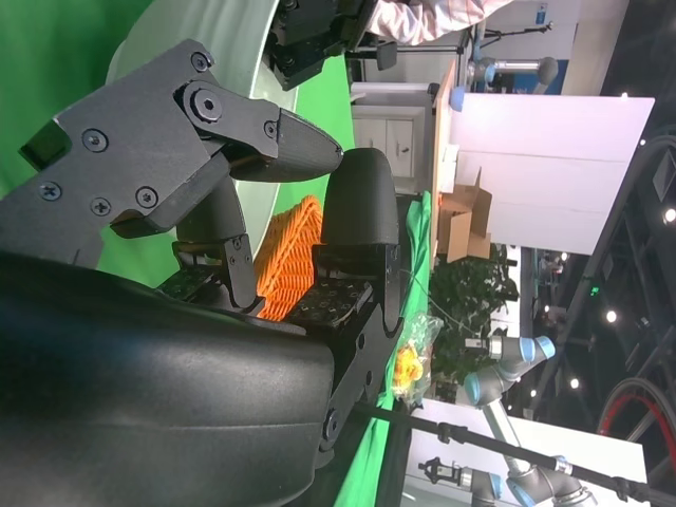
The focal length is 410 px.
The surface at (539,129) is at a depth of 2.2 m.
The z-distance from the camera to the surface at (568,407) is 5.3 m.
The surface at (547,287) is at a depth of 5.4 m.
